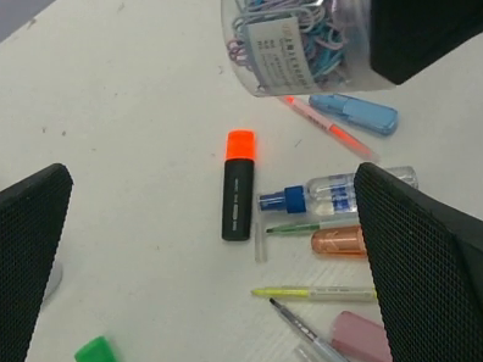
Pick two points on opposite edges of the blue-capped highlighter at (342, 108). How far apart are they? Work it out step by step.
Real span ≈ 8.3 cm
Edge pixels: (310, 99), (396, 123)
Apparent span = sqrt((396 - 310)^2 + (123 - 99)^2) = 89 px
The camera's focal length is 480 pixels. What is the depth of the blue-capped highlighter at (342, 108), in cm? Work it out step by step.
Distance from the camera = focal length * real span / apparent span = 480 * 8.3 / 89 = 44.8 cm
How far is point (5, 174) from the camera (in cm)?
49.7
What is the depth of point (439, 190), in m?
0.40
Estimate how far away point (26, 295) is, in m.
0.12
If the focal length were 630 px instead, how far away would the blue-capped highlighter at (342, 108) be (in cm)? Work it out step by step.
Distance from the camera = focal length * real span / apparent span = 630 * 8.3 / 89 = 58.8 cm
